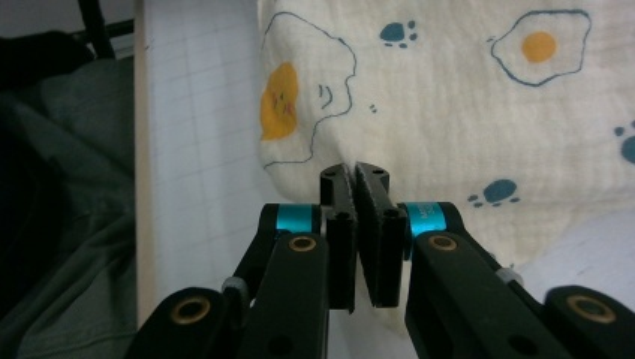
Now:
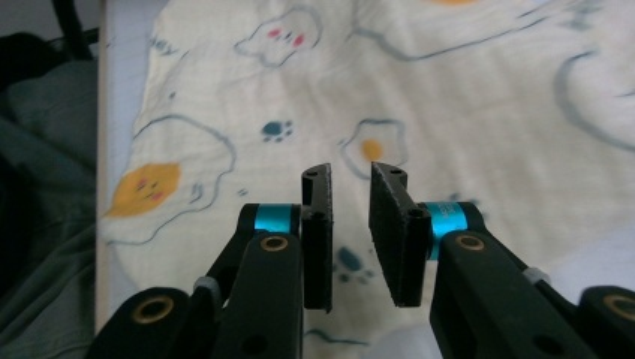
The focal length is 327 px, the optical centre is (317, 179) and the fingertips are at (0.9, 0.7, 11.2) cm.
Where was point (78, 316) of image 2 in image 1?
[109, 307]
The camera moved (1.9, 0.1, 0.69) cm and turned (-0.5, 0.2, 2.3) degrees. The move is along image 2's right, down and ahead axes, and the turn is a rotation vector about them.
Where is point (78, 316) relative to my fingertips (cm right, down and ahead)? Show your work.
Same point in image 1: (109, 307)
Lens distortion: small
Without the rotation = (109, 307) rotated by (0.5, -0.2, -2.3) degrees = (113, 312)
Shift in x = 113 - 78 = 35 px
Pixels from centre = 113 - 317 = -204 px
Depth = (focal length * move right - pixels from centre * move ahead) / shift = (327 * 1.9 - (-204) * 0.69) / 35 = (621.3 - (-140.76)) / 35 = 762.06 / 35 = 21.8 cm
Right of the camera ~ -16.1 cm
Down from the camera ~ 9.3 cm
Offset = (right, down, depth) - fingertips = (-16.1, 9.3, 21.8) - (0.9, 0.7, 11.2) = (-17.0, 8.6, 10.6) cm
Is that point where the fingertips would close? no
